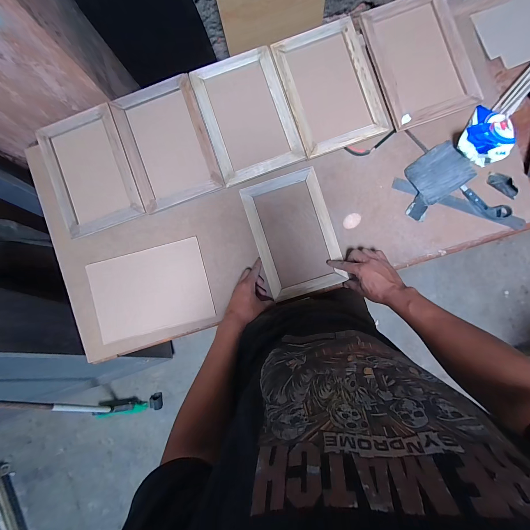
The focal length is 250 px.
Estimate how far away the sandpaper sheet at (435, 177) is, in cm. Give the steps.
Edge pixels: (417, 193), (466, 157)
True span: about 14.7 cm
Span in the image = sqrt((466 - 417)^2 + (193 - 157)^2) = 61 px
Depth = focal length * true span / span in the image = 250 * 14.7 / 61 = 60.2 cm
